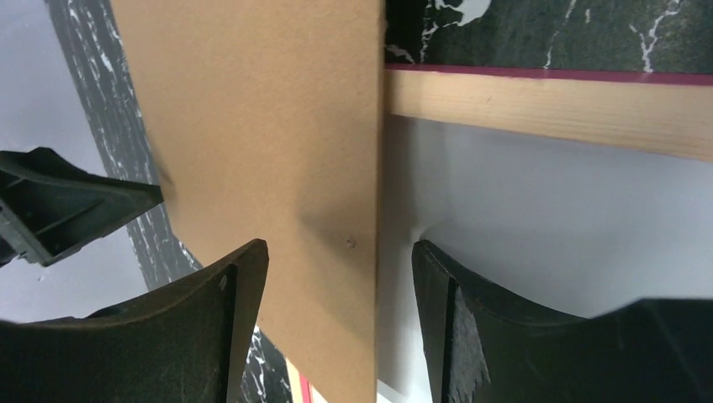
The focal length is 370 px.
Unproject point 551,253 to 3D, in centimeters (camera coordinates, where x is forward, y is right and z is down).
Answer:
(11.5, 6.2, 1.6)

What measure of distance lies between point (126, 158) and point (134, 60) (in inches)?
7.42

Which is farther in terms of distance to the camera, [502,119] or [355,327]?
[355,327]

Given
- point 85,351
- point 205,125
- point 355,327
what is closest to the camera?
point 85,351

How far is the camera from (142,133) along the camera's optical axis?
0.36 metres

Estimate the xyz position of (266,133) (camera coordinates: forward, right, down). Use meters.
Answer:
(0.170, -0.042, -0.033)

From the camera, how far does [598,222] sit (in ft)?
0.34

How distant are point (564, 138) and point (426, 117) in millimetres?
39

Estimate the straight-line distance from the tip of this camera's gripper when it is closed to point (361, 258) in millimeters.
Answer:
11

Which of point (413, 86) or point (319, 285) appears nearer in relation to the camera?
point (413, 86)

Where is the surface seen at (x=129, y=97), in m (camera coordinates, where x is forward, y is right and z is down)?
(0.351, -0.222, -0.105)

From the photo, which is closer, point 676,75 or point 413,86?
point 676,75

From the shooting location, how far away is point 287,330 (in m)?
0.22

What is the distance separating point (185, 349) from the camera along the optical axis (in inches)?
3.14

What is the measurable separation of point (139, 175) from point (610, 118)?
0.46m

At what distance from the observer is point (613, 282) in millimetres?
105

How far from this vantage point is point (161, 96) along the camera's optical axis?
269 mm

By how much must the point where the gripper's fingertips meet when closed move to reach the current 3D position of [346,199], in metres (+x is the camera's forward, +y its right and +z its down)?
(-0.009, 0.004, -0.020)

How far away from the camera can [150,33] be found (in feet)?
0.80

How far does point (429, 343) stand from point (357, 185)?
0.06 metres

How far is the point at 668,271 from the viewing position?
0.09 metres

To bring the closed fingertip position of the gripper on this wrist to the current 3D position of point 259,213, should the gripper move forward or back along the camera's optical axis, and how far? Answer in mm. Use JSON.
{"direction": "forward", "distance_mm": 53}

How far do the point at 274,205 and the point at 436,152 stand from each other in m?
0.09

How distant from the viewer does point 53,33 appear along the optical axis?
0.47 metres

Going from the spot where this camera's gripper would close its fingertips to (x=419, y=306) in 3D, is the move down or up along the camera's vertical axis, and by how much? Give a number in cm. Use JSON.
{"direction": "down", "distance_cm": 2.1}

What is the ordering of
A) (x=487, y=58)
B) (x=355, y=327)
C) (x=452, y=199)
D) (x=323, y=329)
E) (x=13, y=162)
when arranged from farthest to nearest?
(x=13, y=162), (x=323, y=329), (x=355, y=327), (x=452, y=199), (x=487, y=58)

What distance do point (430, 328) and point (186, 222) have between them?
0.27m
